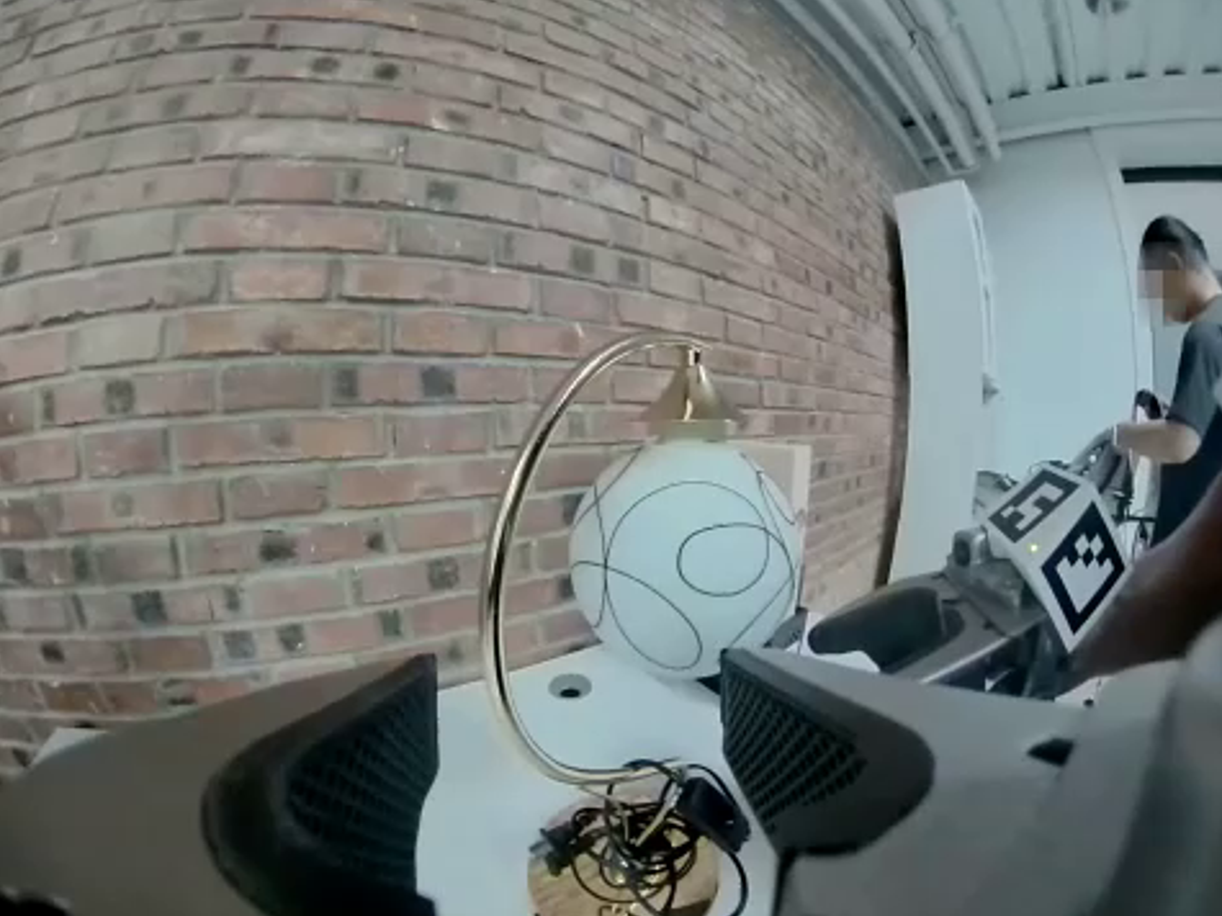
**Give your best guess for how wide the globe is. Round it.**
11 centimeters

